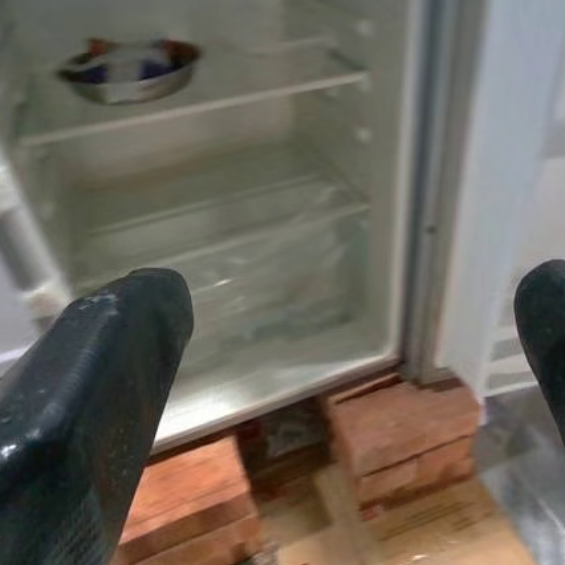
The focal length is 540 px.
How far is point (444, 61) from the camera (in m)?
0.52
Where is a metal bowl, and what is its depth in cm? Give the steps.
Position in the image: (130, 66)
Endpoints: (56, 72), (192, 72)
Apparent span = 192 − 56 = 136 px
True span ≈ 14.9 cm
Distance from the camera = focal length × true span ÷ apparent span = 540 × 14.9 ÷ 136 = 59.2 cm
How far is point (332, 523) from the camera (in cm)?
87.4
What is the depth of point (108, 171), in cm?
83.3
